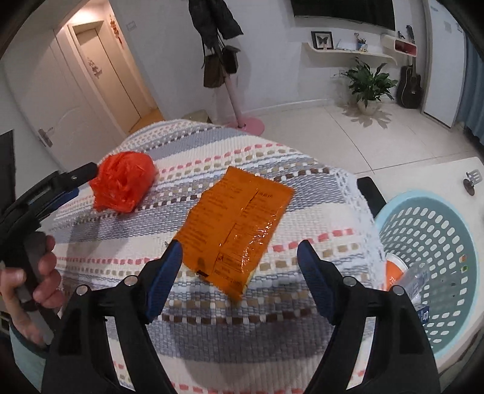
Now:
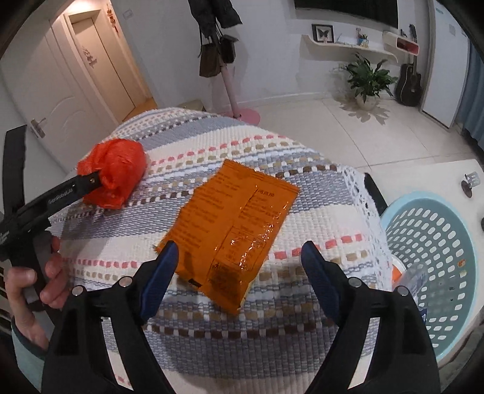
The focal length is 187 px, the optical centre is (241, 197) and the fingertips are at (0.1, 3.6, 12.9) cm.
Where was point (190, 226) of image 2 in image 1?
[198, 224]
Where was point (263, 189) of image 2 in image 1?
[262, 192]
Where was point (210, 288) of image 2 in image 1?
[216, 278]
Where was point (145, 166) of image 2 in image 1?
[155, 174]
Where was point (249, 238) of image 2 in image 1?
[250, 233]
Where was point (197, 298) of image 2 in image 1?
[205, 287]
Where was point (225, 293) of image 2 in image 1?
[229, 281]
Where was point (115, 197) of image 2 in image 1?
[127, 202]
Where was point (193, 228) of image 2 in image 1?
[201, 226]
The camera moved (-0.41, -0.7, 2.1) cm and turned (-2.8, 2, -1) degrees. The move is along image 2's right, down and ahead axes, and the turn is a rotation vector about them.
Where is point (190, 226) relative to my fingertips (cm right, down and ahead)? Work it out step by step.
Same point in image 1: (198, 224)
Lens distortion: small
With the camera's turn undone = (198, 224) rotated by (2.8, -2, 1) degrees = (191, 214)
Disparity in y = 214 − 226 = -12 px
Pixels from centre = 214 − 197 = 17 px
Depth = (focal length × move down − pixels from centre × move ahead) / disparity = (187 × (-0.7) − 17 × 2.1) / (-12) = (-130.9 − 35.7) / (-12) = -166.6 / (-12) = 13.9 cm
Right of the camera ≈ -4.0 cm
Down from the camera ≈ 2.2 cm
From the fingertips = (right, down, depth) − fingertips = (-4.0, 2.2, 13.9) − (0.1, 3.6, 12.9) = (-4.1, -1.4, 1.0) cm
Is that point where the fingertips would close? maybe
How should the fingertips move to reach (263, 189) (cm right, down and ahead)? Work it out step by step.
Same point in image 1: (262, 192)
Lens distortion: small
With the camera's turn undone = (262, 192) rotated by (2.8, -2, 1) degrees = (256, 183)
Disparity in x = 256 − 263 = -7 px, too small to triangulate
Depth ≈ 15.2 cm
Right of the camera = (x − centre x) × depth / focal length = (263 − 241) × 15.2 / 187 = 1.8 cm
Down from the camera = (y − centre y) × depth / focal length = (189 − 197) × 15.2 / 187 = -0.7 cm
From the fingertips = (right, down, depth) − fingertips = (1.8, -0.7, 15.2) − (0.1, 3.6, 12.9) = (1.7, -4.3, 2.3) cm
Is that point where the fingertips would close? no
